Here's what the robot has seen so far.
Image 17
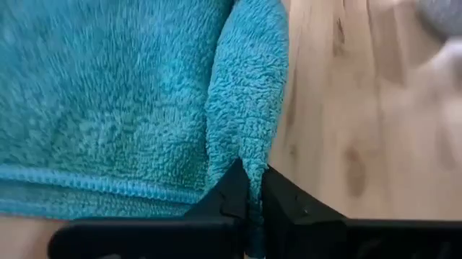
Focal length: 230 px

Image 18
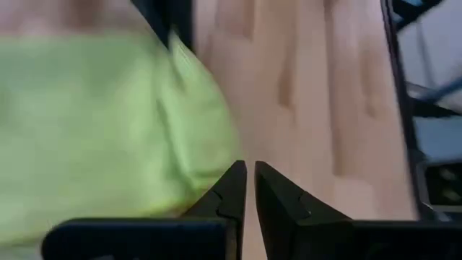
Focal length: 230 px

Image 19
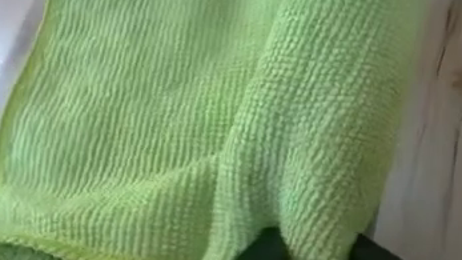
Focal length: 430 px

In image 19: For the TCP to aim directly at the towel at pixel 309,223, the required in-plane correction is 0.4 centimetres left and 1.6 centimetres up.
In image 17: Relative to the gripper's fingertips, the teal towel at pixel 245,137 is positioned 0.5 centimetres left, 1.9 centimetres up and 0.4 centimetres back.
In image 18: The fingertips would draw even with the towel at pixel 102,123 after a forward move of 4.3 centimetres.
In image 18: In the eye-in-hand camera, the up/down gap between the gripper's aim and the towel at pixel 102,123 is 1.1 centimetres up.
